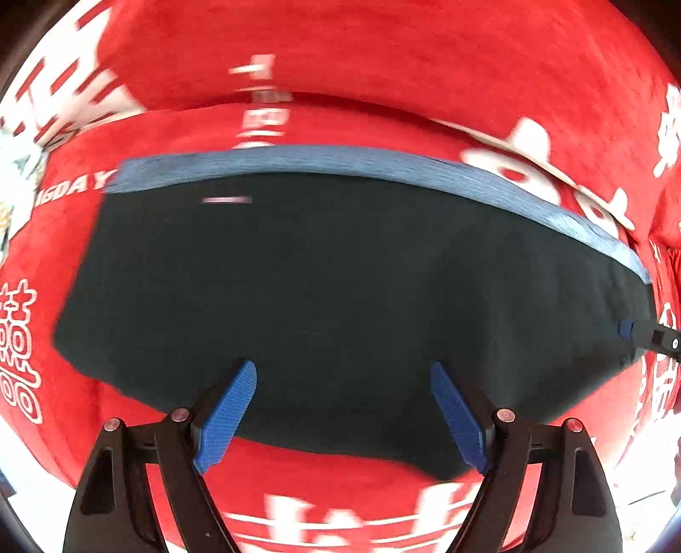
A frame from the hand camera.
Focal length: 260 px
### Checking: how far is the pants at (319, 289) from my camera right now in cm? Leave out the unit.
15.5

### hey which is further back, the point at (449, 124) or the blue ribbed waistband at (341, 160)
point at (449, 124)

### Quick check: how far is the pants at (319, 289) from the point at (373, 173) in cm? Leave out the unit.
9.3

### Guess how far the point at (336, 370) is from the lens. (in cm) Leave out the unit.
14.8

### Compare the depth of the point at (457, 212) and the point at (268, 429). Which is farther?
point at (457, 212)

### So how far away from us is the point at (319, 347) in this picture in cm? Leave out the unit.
14.9

